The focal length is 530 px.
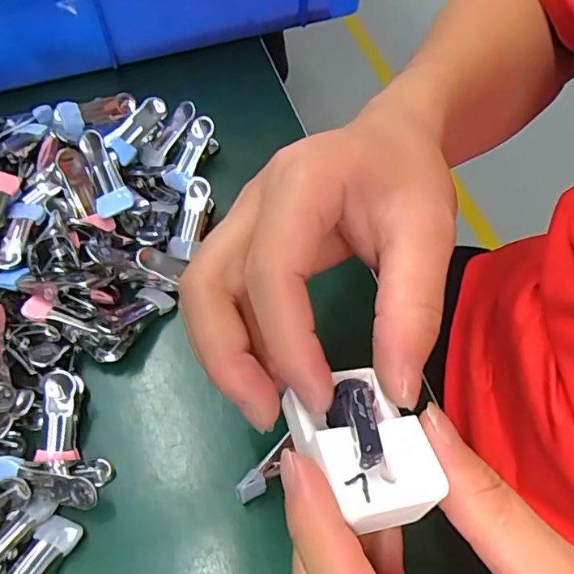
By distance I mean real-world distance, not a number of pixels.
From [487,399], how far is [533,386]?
4.8cm

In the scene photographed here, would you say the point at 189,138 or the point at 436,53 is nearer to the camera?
the point at 436,53

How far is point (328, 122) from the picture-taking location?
1.608 metres

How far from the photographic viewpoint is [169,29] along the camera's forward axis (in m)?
0.389

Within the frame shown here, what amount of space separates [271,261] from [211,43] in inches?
12.62

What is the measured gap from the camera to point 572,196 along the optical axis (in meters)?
0.372

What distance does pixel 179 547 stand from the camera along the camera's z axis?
0.243 meters

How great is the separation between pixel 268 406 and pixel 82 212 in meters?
0.204

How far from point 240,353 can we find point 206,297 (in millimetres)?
21

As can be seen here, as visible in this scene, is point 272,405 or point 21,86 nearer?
point 272,405

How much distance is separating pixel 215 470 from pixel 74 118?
246 millimetres

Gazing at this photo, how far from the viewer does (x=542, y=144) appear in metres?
0.424

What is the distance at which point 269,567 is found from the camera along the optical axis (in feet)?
0.788

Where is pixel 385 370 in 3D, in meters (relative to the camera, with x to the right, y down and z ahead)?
(0.032, 0.027, 0.170)

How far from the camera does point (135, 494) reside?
256 mm

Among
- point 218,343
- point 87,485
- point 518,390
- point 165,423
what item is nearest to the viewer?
point 218,343

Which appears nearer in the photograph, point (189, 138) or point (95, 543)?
point (95, 543)

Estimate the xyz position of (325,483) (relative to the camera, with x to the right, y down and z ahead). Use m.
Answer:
(0.011, 0.056, 0.147)

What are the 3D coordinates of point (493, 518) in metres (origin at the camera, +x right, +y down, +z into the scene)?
(0.059, 0.067, 0.151)

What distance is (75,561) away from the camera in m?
0.239

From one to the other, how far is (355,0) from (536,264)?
248mm

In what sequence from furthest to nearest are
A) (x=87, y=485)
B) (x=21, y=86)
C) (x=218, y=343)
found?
(x=21, y=86), (x=87, y=485), (x=218, y=343)

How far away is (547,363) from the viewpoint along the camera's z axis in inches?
13.08
